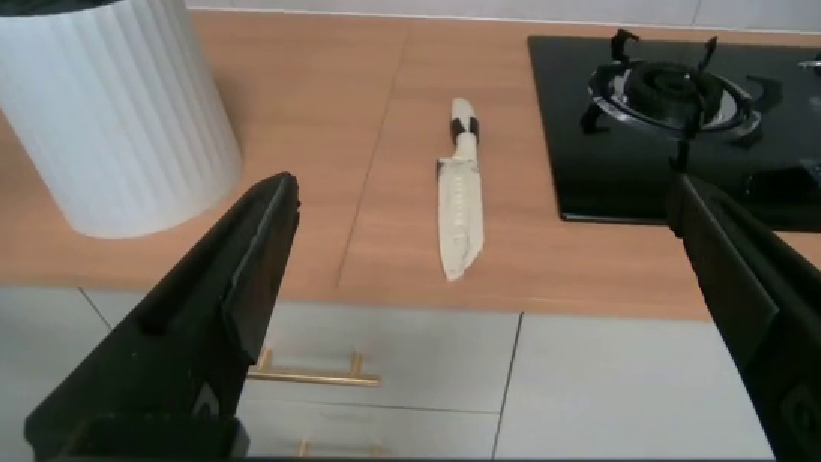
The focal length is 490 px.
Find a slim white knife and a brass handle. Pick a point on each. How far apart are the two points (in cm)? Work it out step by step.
Slim white knife: pixel (460, 179), depth ≈ 50.5 cm
Brass handle: pixel (353, 378), depth ≈ 49.5 cm
Offset in the image plane ≈ 22.8 cm
Depth offset = 50.5 - 49.5 = 1.0 cm
Straight-line distance = √(offset in the image plane² + depth offset²) = √(22.8² + 1.0²) = 22.8 cm
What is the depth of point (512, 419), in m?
0.645
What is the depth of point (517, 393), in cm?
59.0
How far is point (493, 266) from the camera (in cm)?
44.1
